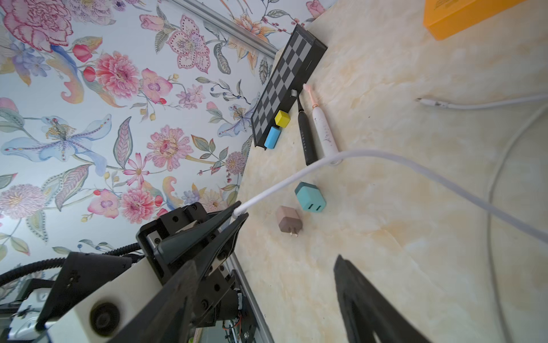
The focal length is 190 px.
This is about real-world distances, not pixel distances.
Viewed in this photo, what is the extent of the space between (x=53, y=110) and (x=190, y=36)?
469mm

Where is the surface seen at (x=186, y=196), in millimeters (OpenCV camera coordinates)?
(-315, 114, 745)

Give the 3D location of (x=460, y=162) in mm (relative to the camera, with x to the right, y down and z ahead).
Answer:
(194, -2, 192)

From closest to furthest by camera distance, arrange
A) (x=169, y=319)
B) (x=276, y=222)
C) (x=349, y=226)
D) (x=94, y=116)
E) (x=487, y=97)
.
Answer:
(x=169, y=319), (x=487, y=97), (x=349, y=226), (x=276, y=222), (x=94, y=116)

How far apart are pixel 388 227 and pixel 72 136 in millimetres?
839

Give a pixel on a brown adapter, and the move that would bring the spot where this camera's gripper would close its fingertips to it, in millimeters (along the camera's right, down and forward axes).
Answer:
(289, 222), offset (40, 53, 270)

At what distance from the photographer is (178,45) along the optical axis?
2.208ft

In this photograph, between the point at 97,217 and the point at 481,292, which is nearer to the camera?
the point at 481,292

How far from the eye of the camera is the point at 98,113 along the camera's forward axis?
23.86 inches

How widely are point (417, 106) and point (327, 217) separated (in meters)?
0.20

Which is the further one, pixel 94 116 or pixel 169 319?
pixel 94 116

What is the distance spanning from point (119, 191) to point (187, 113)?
0.34m

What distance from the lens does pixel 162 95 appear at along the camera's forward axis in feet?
2.21

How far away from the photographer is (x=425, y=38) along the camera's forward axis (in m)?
0.25

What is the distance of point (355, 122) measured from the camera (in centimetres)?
32.3

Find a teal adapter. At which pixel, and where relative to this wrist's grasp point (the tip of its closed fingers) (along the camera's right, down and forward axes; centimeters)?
[310,197], offset (7.1, 0.1, 23.0)

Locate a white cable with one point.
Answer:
(385, 155)

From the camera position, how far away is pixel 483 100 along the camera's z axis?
18.9cm

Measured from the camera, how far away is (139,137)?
2.169ft

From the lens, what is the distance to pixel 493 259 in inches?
6.27
